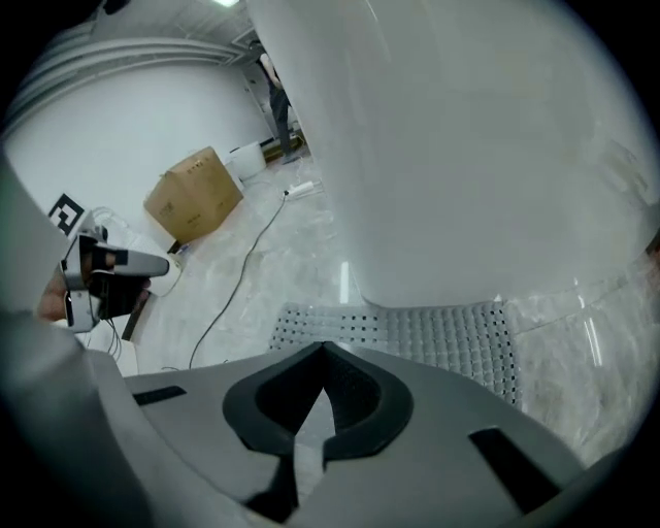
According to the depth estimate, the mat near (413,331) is 33 cm from the camera.
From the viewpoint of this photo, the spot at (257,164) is 213 cm away.
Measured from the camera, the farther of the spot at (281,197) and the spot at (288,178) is the spot at (288,178).
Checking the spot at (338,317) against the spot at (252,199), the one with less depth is the spot at (338,317).
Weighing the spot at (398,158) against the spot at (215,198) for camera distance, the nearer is the spot at (398,158).
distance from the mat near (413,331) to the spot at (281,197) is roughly 116 cm
